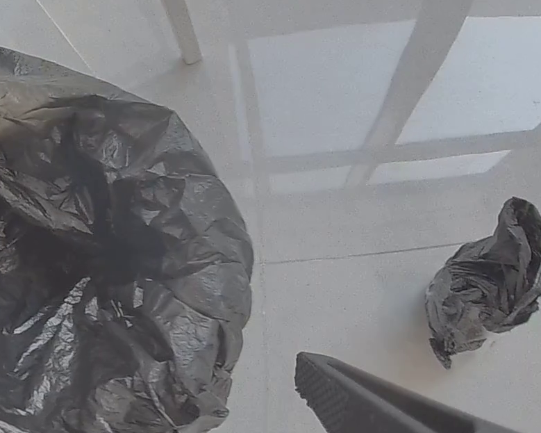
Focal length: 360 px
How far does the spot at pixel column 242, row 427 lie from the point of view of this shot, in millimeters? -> 371 mm.
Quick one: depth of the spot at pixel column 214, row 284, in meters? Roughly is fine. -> 0.18 m.
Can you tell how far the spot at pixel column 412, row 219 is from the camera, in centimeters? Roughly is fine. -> 43 cm.
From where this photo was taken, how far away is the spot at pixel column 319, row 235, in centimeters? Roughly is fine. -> 43 cm.
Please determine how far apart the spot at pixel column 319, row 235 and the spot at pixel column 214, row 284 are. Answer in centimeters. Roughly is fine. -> 26 cm.
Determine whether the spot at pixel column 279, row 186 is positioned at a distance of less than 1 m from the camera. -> Yes.
